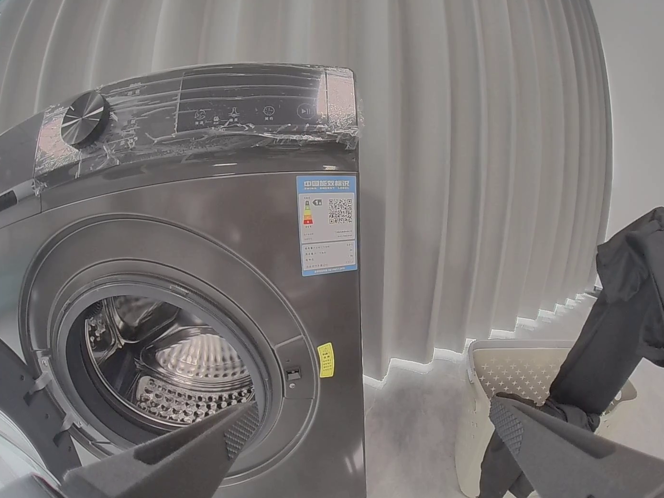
Prompt: What's the grasp width for the blue-and-white label seen at (326, 195) (centimeters)? Roughly is fine.
Response: about 6 cm

Prompt: What is the length of the blue-and-white label seen at (326, 195) at its widest or tallest, whichever is longer (centimeters)? Roughly is fine.
Response: about 11 cm

Prompt: Is the dark grey washing machine seen at (166, 257) farther from the camera than the yellow sticker seen at (326, 351), or is it the other way around?
Response: the yellow sticker

Prompt: So how far away from us is the blue-and-white label seen at (326, 195) in this picture (centimeters)? Roughly is fine.
Response: about 26 cm

